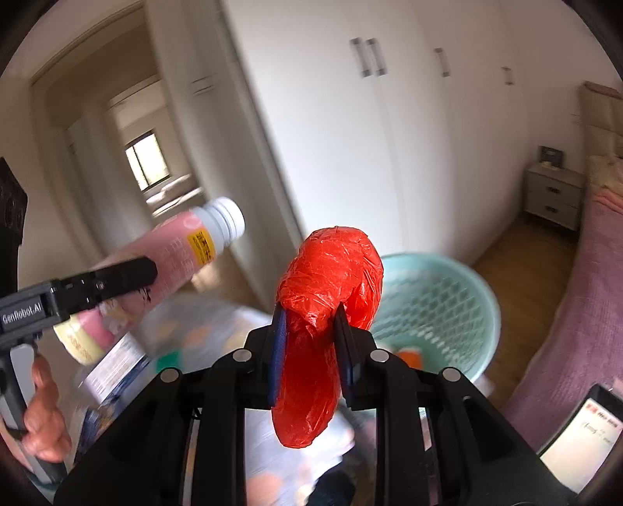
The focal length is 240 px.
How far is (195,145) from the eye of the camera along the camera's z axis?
89.3cm

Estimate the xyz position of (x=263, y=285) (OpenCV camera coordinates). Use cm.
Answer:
(-26.5, 18.0, 131.3)

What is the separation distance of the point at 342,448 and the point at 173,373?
359mm

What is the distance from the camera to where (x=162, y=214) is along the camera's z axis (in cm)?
321.1

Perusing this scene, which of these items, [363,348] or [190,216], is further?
[190,216]

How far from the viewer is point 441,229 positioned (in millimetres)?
907

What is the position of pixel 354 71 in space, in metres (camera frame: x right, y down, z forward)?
(0.115, -0.486, 0.501)

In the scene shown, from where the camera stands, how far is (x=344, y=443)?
0.279 metres

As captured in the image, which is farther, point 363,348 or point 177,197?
point 177,197

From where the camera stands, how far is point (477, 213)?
102.5 cm

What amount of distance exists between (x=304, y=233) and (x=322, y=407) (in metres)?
0.530

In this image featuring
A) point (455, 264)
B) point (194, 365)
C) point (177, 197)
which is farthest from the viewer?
point (177, 197)

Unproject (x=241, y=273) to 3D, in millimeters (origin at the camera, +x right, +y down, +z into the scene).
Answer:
(-600, 171, 2006)

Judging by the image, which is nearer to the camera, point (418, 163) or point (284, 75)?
point (284, 75)

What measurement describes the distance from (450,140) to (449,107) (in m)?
0.139

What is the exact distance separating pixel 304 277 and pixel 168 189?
4818mm

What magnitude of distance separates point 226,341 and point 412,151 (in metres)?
0.749

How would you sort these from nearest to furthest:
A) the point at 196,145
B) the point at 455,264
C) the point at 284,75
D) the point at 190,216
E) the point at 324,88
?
the point at 190,216 → the point at 455,264 → the point at 284,75 → the point at 324,88 → the point at 196,145

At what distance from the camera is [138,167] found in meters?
3.872

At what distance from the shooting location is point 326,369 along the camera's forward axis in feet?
0.352

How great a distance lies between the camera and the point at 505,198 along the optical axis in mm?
1162

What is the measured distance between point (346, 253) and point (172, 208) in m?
3.879

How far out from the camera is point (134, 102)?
2.530 m
